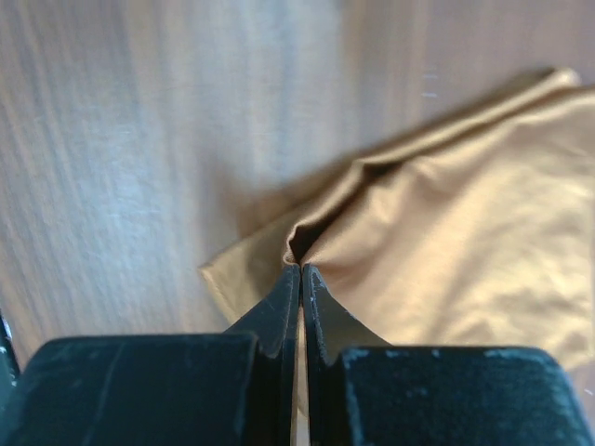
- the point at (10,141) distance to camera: 16cm
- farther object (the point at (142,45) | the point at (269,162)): the point at (269,162)
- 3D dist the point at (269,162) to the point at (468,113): 12cm
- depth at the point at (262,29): 18cm
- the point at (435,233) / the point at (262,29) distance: 16cm
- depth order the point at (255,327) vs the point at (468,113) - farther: the point at (468,113)
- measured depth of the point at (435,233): 23cm
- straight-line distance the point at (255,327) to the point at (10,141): 16cm
